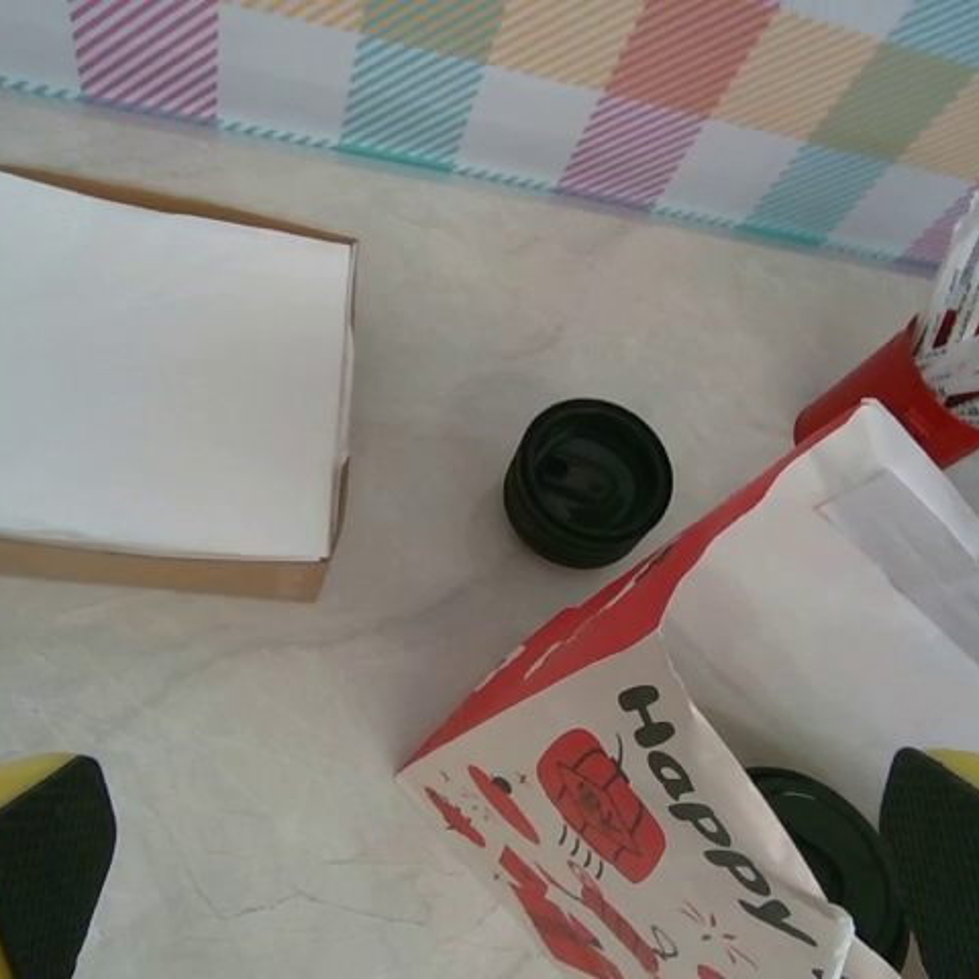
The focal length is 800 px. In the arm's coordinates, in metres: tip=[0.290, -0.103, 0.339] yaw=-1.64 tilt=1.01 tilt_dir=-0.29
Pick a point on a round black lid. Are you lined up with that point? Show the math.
Round black lid: at (590, 478)
Where the gripper would land if lowered vertically: (265, 905)
Offset right in the picture ≈ 0.151 m
Offset up in the picture ≈ 0.221 m
Picture right, in the arm's axes = (cos(yaw), sin(yaw)) = (cos(-1.64), sin(-1.64)) = (-0.069, -0.998)
Picture up, in the arm's axes = (-sin(yaw), cos(yaw)) = (0.998, -0.069)
Move = offset right × picture right + offset up × picture up = 0.151 × (-0.069, -0.998) + 0.221 × (0.998, -0.069) = (0.210, -0.166) m
New position = tip + move = (0.290, -0.103) + (0.210, -0.166) = (0.500, -0.269) m
Distance to move = √(0.210² + (-0.166)²) = 0.268 m
Lined up (within 0.02 m)? 0.268 ≥ 0.02, so no
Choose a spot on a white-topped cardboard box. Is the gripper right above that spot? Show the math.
White-topped cardboard box: at (109, 406)
Where the gripper would land if lowered vertically: (265, 905)
Offset right in the picture ≈ -0.105 m
Offset up in the picture ≈ 0.209 m
Picture right, in the arm's axes = (cos(yaw), sin(yaw)) = (cos(-1.64), sin(-1.64)) = (-0.069, -0.998)
Picture up, in the arm's axes = (-sin(yaw), cos(yaw)) = (0.998, -0.069)
Move = offset right × picture right + offset up × picture up = -0.105 × (-0.069, -0.998) + 0.209 × (0.998, -0.069) = (0.216, 0.090) m
New position = tip + move = (0.290, -0.103) + (0.216, 0.090) = (0.506, -0.013) m
Distance to move = √(0.216² + 0.090²) = 0.234 m
Lined up (within 0.02 m)? 0.234 ≥ 0.02, so no
